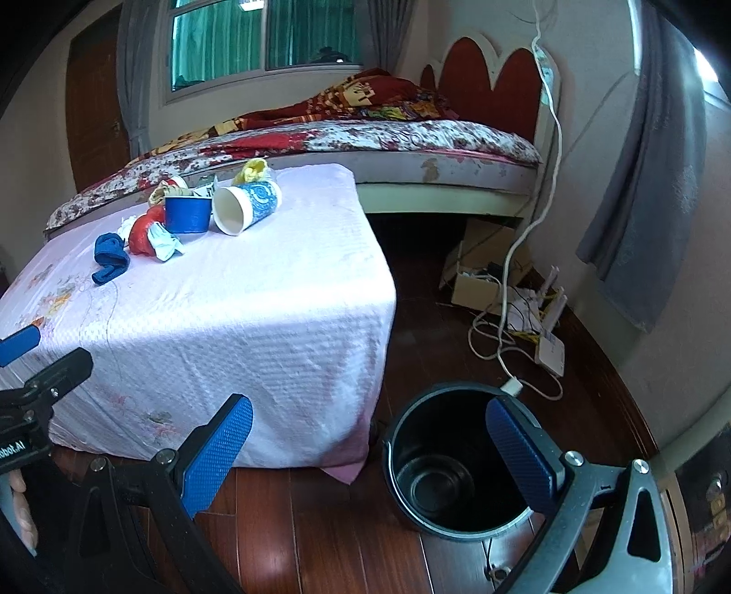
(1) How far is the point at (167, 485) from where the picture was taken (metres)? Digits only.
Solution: 0.051
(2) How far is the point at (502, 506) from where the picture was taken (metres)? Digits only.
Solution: 0.349
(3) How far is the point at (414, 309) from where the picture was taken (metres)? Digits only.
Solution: 0.897
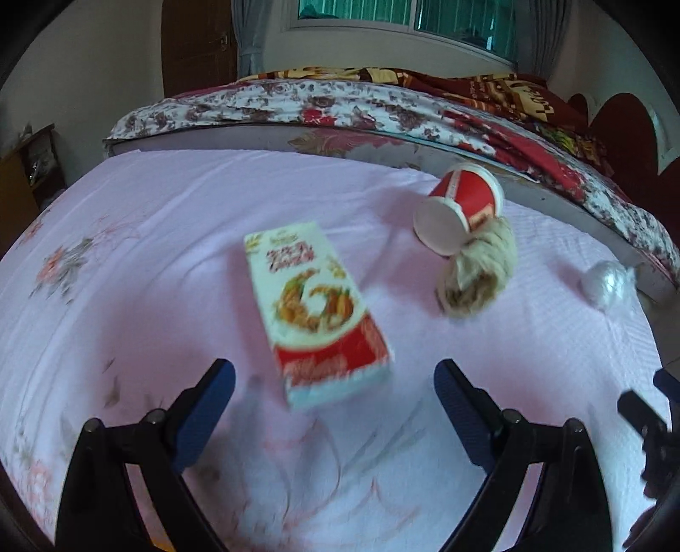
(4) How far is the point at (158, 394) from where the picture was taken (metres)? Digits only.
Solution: 0.117
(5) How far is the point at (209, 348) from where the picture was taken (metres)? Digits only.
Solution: 0.141
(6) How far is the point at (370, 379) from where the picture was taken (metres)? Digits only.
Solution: 0.128
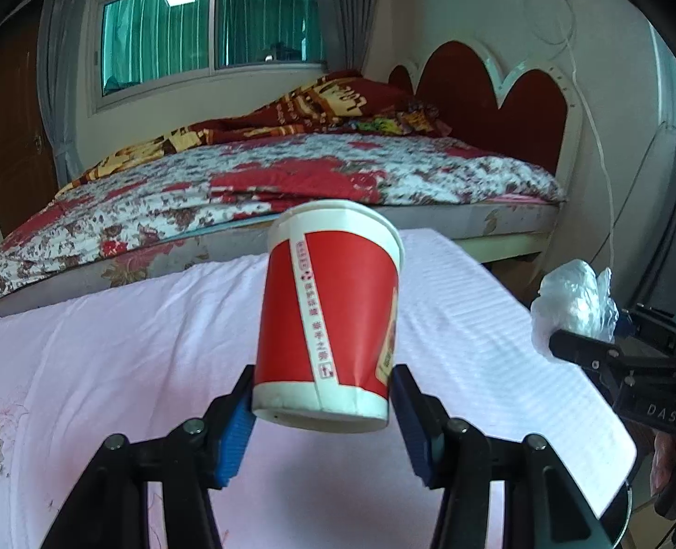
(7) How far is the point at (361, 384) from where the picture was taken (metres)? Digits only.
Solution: 0.081
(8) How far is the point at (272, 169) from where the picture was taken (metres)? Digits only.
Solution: 0.567
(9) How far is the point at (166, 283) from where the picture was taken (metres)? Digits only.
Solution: 0.379
